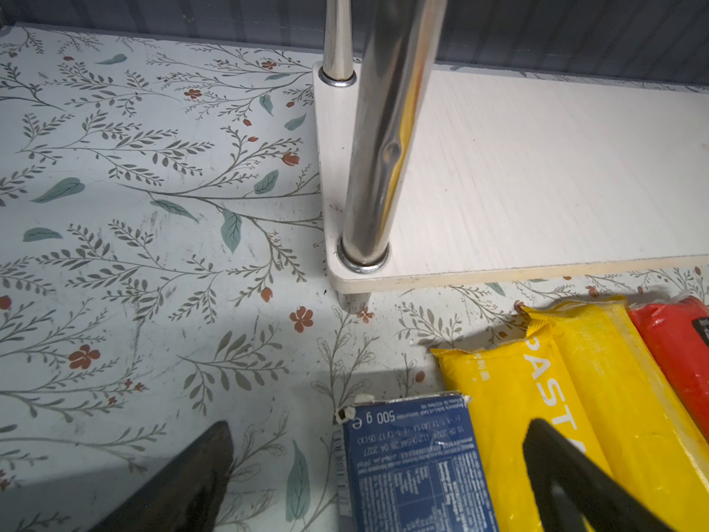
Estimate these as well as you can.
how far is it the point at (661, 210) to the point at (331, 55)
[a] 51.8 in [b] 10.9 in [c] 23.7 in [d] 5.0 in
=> [b] 10.9 in
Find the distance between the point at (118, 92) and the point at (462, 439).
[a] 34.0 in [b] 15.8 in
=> [b] 15.8 in
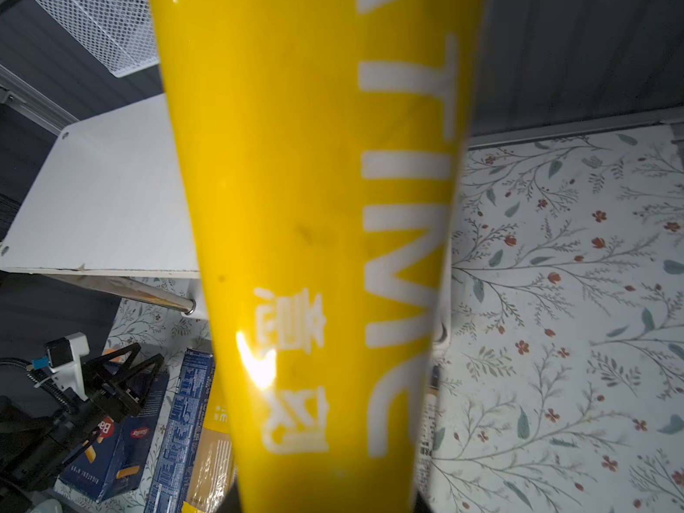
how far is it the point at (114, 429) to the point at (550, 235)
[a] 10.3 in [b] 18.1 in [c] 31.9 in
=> [c] 31.9 in
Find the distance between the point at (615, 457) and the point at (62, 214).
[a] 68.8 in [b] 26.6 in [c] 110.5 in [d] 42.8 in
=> [b] 26.6 in
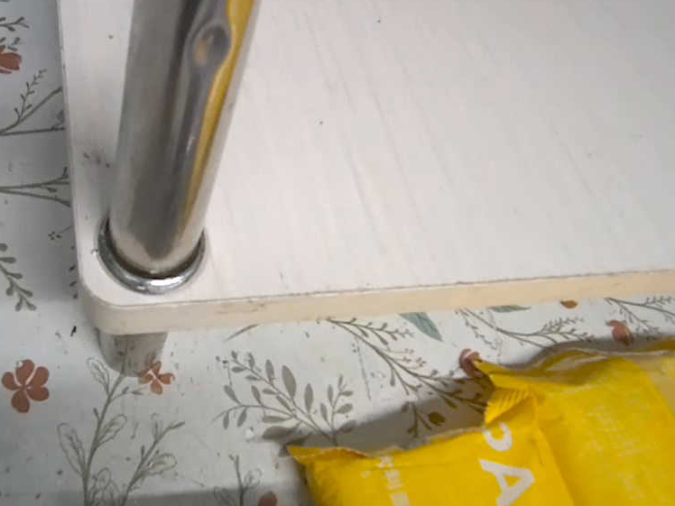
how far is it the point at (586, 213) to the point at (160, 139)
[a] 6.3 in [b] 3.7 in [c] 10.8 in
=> [a] 6.3 in
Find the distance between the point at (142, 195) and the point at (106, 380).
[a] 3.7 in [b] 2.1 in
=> [a] 3.7 in
